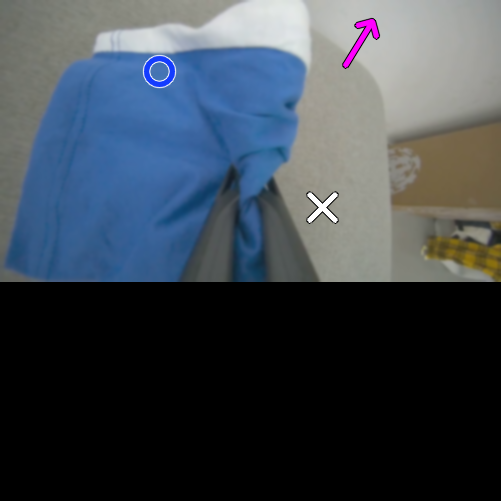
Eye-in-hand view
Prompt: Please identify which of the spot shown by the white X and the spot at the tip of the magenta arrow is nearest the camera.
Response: spot shown by the white X

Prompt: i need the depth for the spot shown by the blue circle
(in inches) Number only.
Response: 5.1

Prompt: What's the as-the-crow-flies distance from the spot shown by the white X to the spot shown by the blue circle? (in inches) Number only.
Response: 8.0

